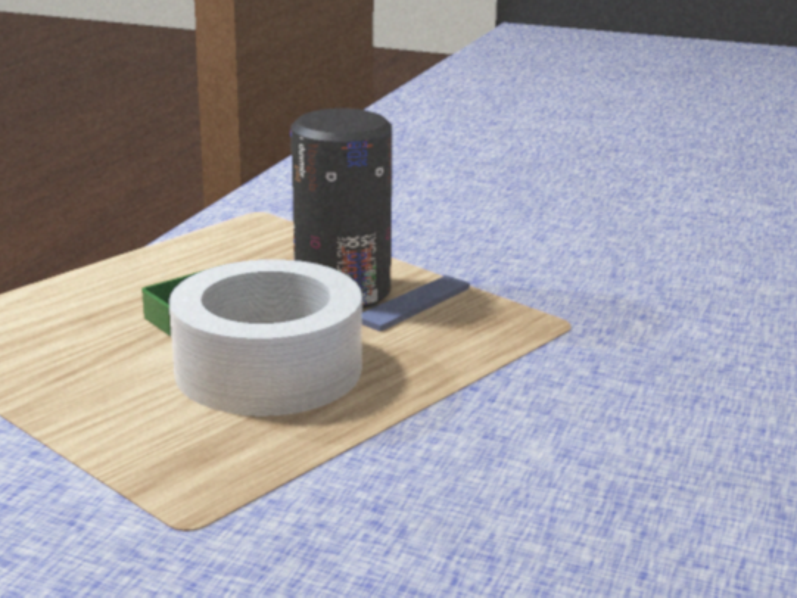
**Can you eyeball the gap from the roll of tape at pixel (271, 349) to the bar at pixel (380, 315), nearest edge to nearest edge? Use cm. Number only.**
2.8

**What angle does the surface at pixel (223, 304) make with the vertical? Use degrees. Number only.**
0

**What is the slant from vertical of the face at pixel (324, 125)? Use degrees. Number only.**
89

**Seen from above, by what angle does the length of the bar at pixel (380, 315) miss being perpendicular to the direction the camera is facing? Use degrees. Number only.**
49

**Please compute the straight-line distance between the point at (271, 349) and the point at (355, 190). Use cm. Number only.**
15.0

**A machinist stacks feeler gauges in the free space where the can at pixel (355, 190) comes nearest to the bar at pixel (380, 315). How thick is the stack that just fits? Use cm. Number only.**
0.6

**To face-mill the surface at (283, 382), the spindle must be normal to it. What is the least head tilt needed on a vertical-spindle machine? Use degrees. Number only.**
90

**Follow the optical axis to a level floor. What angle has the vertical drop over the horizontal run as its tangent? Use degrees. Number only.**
24

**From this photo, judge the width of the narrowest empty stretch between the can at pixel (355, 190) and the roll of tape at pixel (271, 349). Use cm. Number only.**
3.2

